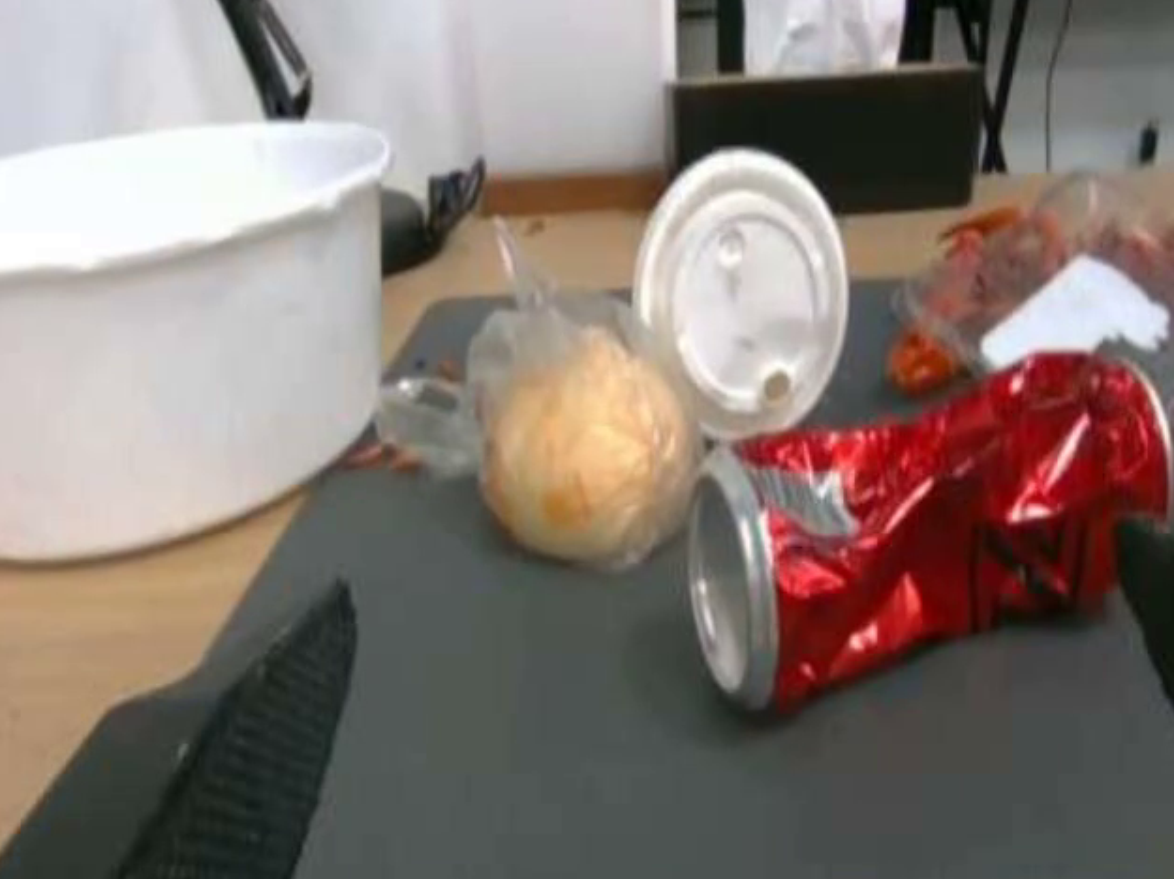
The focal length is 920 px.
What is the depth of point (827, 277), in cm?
37.1
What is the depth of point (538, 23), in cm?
70.2
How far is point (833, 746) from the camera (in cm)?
24.6
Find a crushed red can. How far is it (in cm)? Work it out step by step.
Pixel: (849, 547)
Edges: (692, 595), (1171, 454)
Size in the image = √((1171 − 692)² + (595 − 454)²) = 499 px
Real size ≈ 14.0 cm
Distance from the camera = focal length × real size ÷ size in the image = 920 × 14.0 ÷ 499 = 25.8 cm
